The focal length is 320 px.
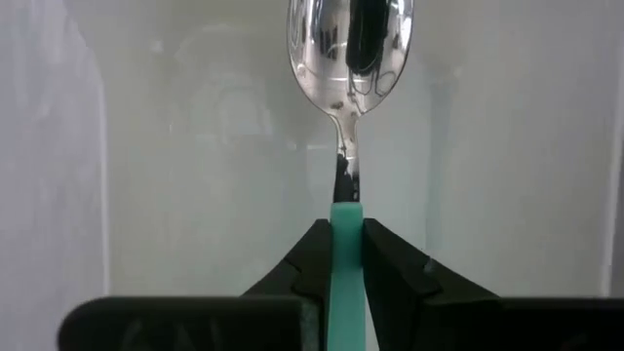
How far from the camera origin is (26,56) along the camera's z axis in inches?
4.93

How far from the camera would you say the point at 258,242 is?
0.493ft

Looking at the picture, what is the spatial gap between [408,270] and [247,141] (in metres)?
0.100

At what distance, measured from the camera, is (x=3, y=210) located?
0.126 metres

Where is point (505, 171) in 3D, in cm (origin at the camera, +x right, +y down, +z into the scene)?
(11.0, -0.4, 18.0)

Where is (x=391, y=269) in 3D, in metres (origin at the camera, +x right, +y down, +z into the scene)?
(0.018, 0.021, 0.073)

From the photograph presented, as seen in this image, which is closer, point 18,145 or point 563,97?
point 18,145

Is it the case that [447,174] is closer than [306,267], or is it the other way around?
[306,267]

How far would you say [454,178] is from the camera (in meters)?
0.170

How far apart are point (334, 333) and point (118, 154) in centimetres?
11.4

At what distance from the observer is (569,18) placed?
183 mm

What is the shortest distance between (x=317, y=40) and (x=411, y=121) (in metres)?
0.077

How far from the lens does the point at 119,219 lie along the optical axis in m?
0.136

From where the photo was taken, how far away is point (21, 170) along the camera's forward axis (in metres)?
0.127

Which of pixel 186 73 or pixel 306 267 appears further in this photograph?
pixel 186 73

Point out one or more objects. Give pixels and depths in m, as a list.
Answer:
- shiny metal bowl [348,117]: 0.110 m

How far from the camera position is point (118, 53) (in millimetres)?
132

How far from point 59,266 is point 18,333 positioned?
0.031 m
